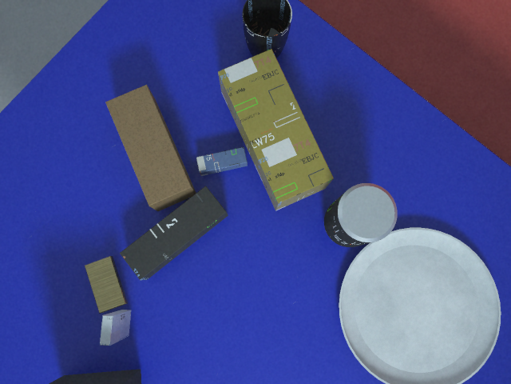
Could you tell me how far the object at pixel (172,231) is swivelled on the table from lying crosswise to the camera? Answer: 39°
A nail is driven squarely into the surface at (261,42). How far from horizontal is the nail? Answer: 1°
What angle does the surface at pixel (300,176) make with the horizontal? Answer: 0°
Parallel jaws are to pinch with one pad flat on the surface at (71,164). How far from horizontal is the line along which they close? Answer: 90°
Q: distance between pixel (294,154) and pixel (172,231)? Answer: 7 in
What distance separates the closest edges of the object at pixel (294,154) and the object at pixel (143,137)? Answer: 3 in
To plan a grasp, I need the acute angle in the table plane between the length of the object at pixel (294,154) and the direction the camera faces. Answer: 25°
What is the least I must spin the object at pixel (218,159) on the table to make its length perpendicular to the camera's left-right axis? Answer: 77°
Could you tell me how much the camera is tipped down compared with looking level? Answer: 81°
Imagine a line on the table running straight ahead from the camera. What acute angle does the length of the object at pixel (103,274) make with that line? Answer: 21°
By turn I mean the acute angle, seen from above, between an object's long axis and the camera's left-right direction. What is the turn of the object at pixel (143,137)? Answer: 66°
